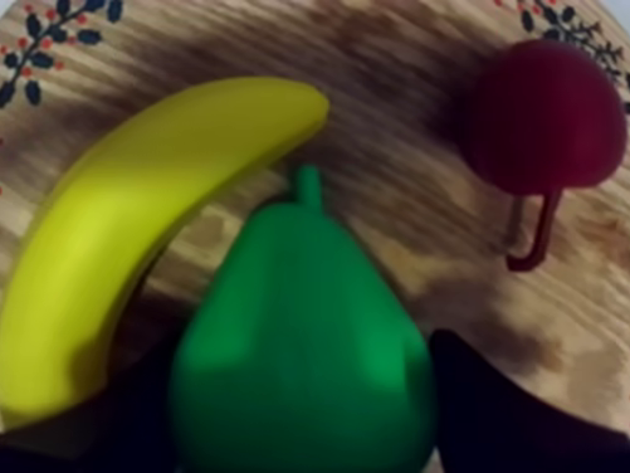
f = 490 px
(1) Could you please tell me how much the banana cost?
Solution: I'm sorry, but I can't tell the banana's price from a photo.
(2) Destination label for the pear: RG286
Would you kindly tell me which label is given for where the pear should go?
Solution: The label given for the pear is RG286.
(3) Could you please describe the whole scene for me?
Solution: A yellow banana, a green pear and a dark red round fruit with a stem, all looking like toys, lie on a wood-patterned surface. The surface is decorated with dark leaves and red berries near its edges. Dark gripper fingers can be seen at the bottom, on either side of the pear.
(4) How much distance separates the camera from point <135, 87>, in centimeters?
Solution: approximately 12.3 centimetres
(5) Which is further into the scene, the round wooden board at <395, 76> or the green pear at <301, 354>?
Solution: the round wooden board
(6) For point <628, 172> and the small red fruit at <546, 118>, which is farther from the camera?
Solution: point <628, 172>
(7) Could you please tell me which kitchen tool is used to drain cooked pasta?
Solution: A colander.
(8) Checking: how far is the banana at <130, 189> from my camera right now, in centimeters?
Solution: approximately 10.2 centimetres
